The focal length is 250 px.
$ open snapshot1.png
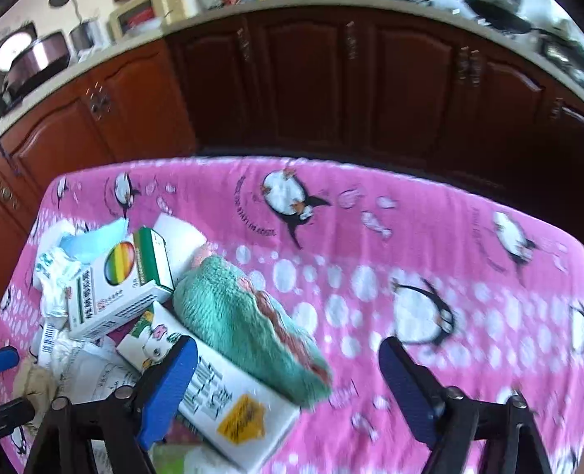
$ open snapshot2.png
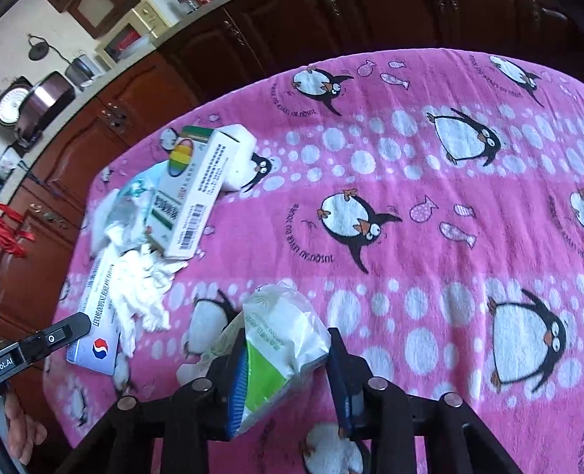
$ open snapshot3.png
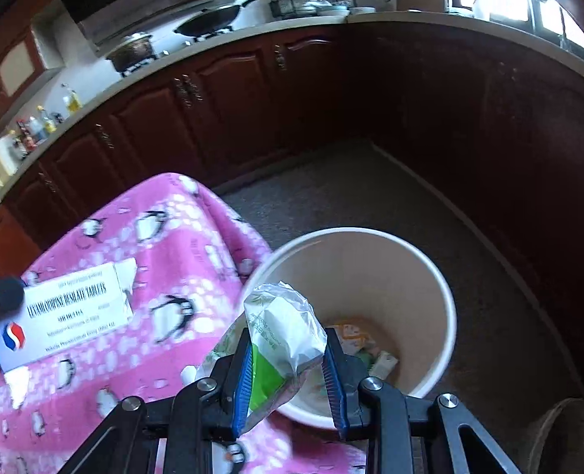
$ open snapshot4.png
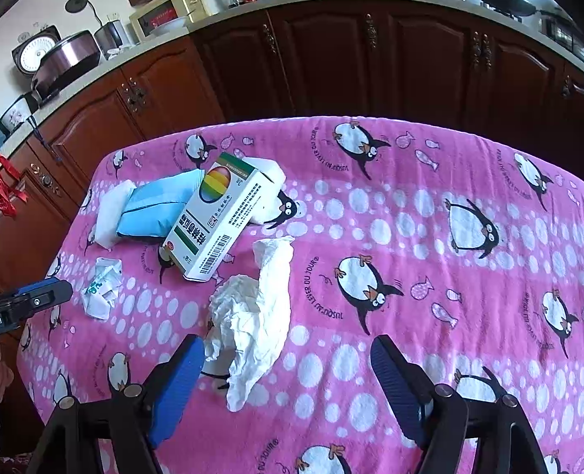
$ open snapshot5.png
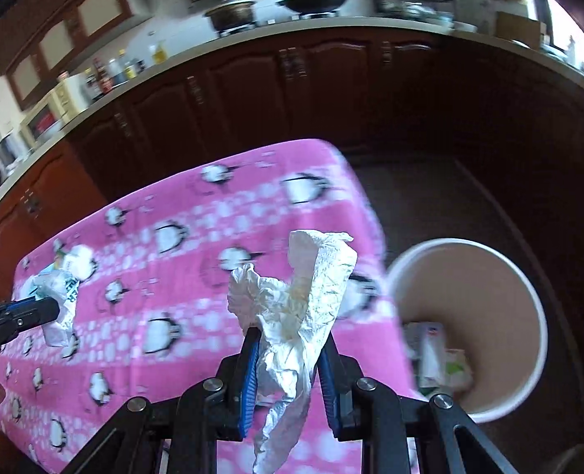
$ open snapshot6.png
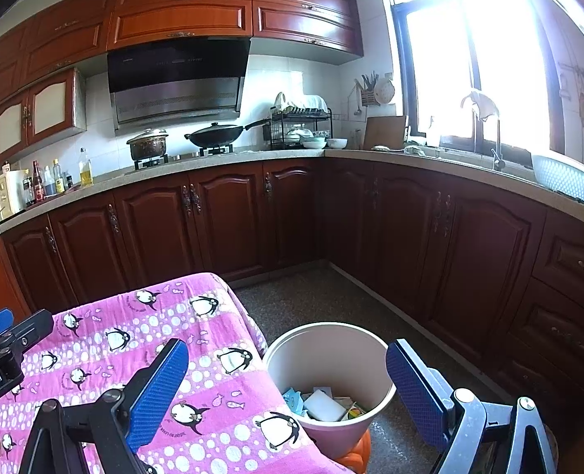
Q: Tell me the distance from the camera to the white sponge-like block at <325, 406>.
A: 0.486 metres.
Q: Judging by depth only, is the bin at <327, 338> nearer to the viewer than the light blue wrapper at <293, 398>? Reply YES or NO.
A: NO.
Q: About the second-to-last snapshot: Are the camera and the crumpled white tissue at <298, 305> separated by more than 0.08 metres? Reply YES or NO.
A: YES.
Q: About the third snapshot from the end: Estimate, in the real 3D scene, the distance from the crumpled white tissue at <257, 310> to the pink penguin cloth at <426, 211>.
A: 0.166 metres.
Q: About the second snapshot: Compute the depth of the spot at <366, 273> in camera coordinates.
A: 0.136 metres.
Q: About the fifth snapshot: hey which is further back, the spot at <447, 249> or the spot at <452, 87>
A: The spot at <452, 87>.
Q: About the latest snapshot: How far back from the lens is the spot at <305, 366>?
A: 0.559 metres.
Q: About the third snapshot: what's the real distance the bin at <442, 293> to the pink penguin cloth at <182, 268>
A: 0.304 metres.
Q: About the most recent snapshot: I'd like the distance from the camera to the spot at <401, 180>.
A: 1.035 metres.
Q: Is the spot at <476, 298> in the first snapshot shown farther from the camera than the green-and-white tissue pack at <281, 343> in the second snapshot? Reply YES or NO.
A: YES.
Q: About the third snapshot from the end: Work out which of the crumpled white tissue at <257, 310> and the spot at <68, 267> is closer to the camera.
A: The crumpled white tissue at <257, 310>.
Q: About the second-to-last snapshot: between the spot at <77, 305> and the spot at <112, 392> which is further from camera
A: The spot at <77, 305>.
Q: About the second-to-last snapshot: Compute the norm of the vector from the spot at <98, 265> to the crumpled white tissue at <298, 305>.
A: 0.409 metres.
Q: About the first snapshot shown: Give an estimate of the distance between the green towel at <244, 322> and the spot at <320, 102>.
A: 1.012 metres.
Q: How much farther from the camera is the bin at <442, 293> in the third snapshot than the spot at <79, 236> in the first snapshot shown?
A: 0.073 metres.
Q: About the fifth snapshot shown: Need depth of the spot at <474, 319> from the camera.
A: 0.369 metres.
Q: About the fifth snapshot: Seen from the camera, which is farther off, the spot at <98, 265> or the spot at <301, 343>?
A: The spot at <98, 265>.
